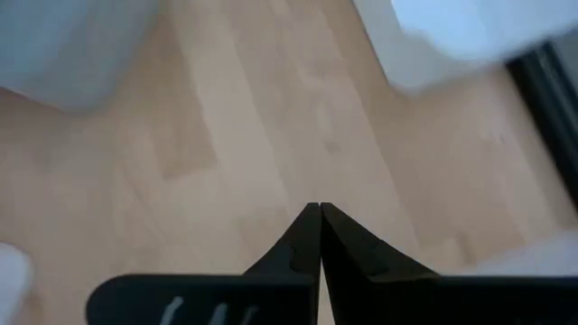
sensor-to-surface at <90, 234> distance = 9.0 inches
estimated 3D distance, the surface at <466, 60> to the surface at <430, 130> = 3.4 inches
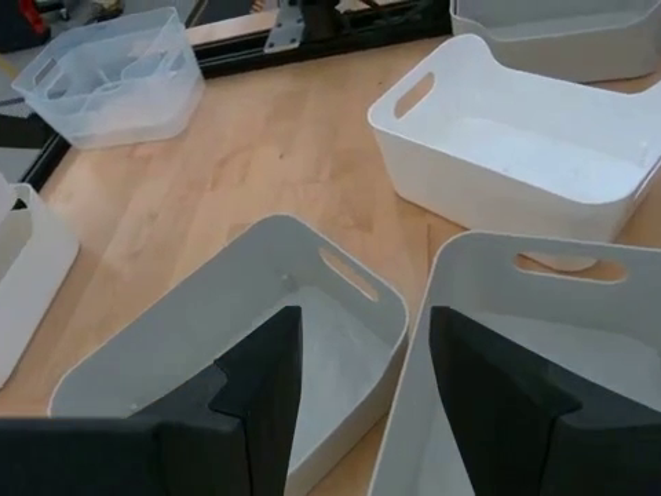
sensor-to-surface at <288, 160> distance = 18.6 inches
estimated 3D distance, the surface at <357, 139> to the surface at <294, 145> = 2.8 inches
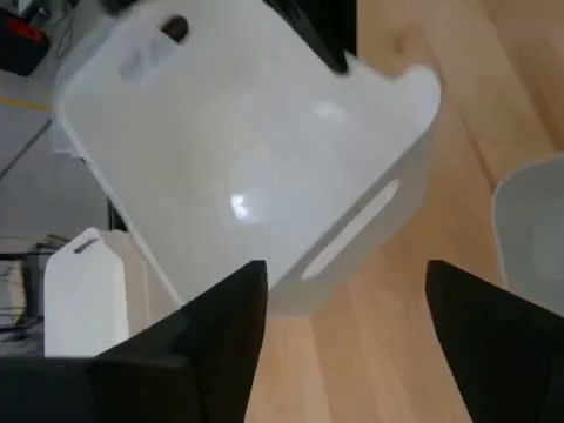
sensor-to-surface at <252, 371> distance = 3.6 inches
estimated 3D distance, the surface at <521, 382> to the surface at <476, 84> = 10.9 inches
